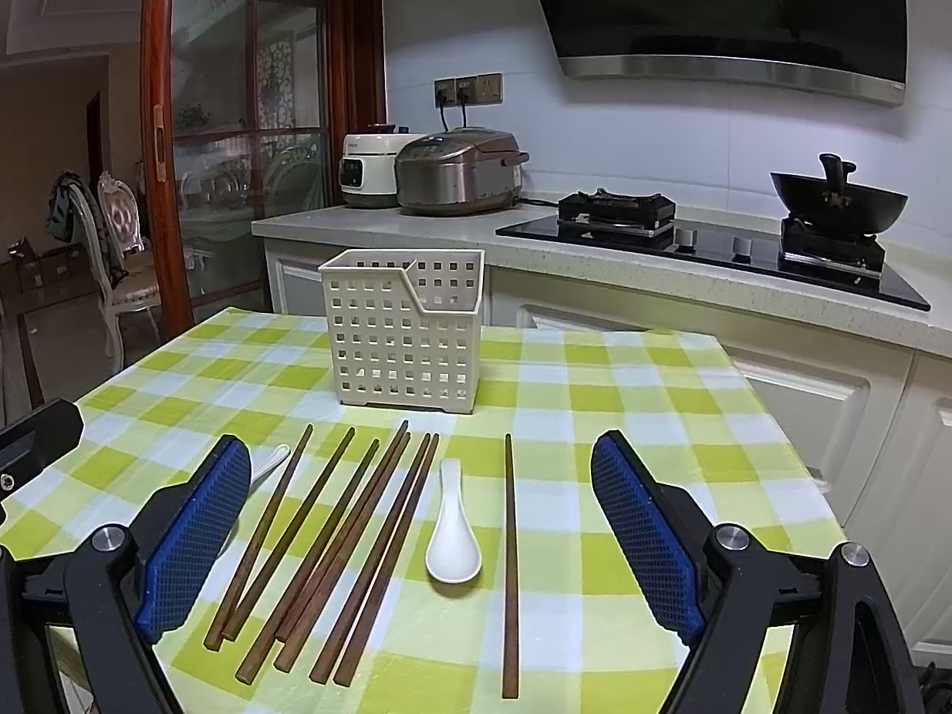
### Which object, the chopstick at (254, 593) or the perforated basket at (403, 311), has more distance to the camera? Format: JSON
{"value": "perforated basket"}

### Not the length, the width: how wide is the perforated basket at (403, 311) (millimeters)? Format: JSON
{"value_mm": 146}

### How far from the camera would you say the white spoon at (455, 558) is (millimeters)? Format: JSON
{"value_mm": 268}

